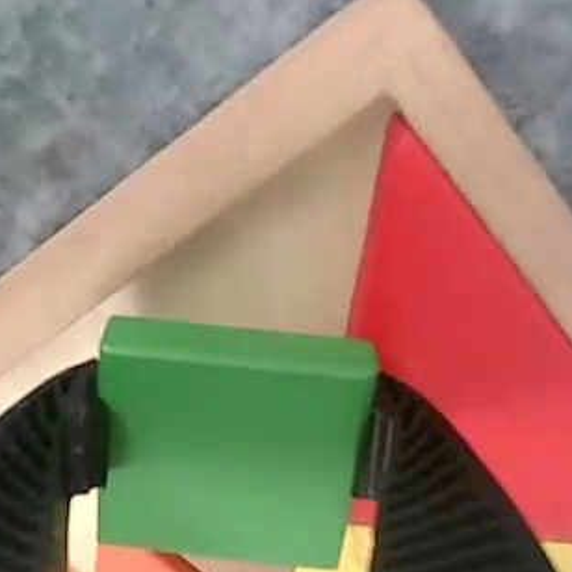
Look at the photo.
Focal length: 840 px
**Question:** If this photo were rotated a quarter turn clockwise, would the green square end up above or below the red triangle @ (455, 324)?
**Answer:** above

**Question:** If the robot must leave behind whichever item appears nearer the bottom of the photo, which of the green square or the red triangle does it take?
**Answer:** the red triangle

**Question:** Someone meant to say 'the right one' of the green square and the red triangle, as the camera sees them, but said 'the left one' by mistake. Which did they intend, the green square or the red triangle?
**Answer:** the red triangle

